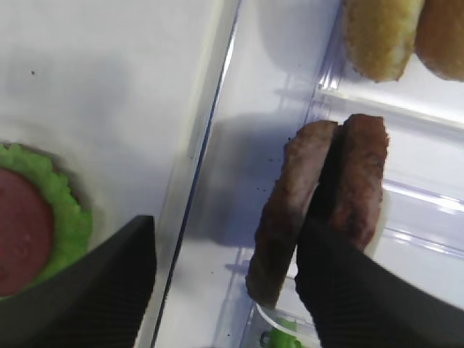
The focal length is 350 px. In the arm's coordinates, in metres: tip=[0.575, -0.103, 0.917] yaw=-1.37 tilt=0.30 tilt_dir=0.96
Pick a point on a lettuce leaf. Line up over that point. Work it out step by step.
Lettuce leaf: pixel (73, 220)
Spot straight below the gripper: (266, 176)
Offset right in the image ≈ -0.116 m
Offset up in the image ≈ -0.028 m
Image right, in the arm's axes = (cos(yaw), sin(yaw)) = (cos(-1.37), sin(-1.37)) = (0.199, -0.980)
Image up, in the arm's axes = (-sin(yaw), cos(yaw)) = (0.980, 0.199)
Move = offset right · image right + offset up · image up = -0.116 · (0.199, -0.980) + (-0.028) · (0.980, 0.199) = (-0.051, 0.108) m
New position = tip + move = (0.575, -0.103) + (-0.051, 0.108) = (0.524, 0.005) m
Distance to move = √((-0.051)² + 0.108²) = 0.119 m
Lined up before moving (within 0.02 m)? 0.119 ≥ 0.02, so no
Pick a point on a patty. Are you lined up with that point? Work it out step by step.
Patty: pixel (26, 215)
Spot straight below the gripper: (266, 176)
Offset right in the image ≈ -0.141 m
Offset up in the image ≈ -0.024 m
Image right, in the arm's axes = (cos(yaw), sin(yaw)) = (cos(-1.37), sin(-1.37)) = (0.199, -0.980)
Image up, in the arm's axes = (-sin(yaw), cos(yaw)) = (0.980, 0.199)
Move = offset right · image right + offset up · image up = -0.141 · (0.199, -0.980) + (-0.024) · (0.980, 0.199) = (-0.052, 0.133) m
New position = tip + move = (0.575, -0.103) + (-0.052, 0.133) = (0.523, 0.030) m
Distance to move = √((-0.052)² + 0.133²) = 0.143 m
Lined up (within 0.02 m)? 0.143 ≥ 0.02, so no
